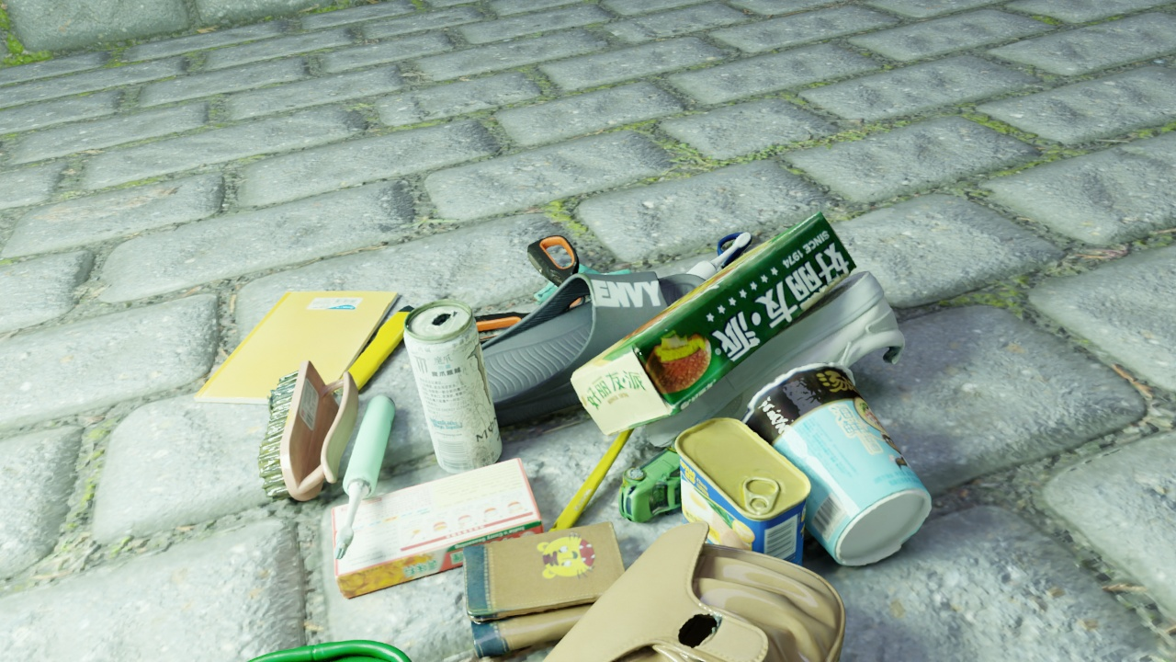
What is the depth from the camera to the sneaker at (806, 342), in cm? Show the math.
Opposite edges: (654, 445), (877, 281)
Real size across the view ≈ 24.0 cm
Apparent size = √((877 - 654)² + (445 - 281)²) = 277 px
Focal length ≈ 840 px
Depth = focal length × real size / apparent size = 840 × 24.0 / 277 = 72.8 cm
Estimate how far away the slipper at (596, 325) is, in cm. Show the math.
Opposite edges: (498, 424), (693, 274)
Real size across the view ≈ 22.5 cm
Apparent size = √((693 - 498)² + (424 - 274)²) = 246 px
Depth = focal length × real size / apparent size = 840 × 22.5 / 246 = 76.8 cm
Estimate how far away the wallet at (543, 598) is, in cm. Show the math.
Opposite edges: (465, 601), (625, 569)
Real size across the view ≈ 11.5 cm
Apparent size = √((625 - 465)² + (601 - 569)²) = 163 px
Depth = focal length × real size / apparent size = 840 × 11.5 / 163 = 59.3 cm
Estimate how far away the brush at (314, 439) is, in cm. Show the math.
Opposite edges: (309, 361), (283, 498)
Real size across the view ≈ 12.2 cm
Apparent size = √((309 - 283)² + (498 - 361)²) = 139 px
Depth = focal length × real size / apparent size = 840 × 12.2 / 139 = 73.7 cm
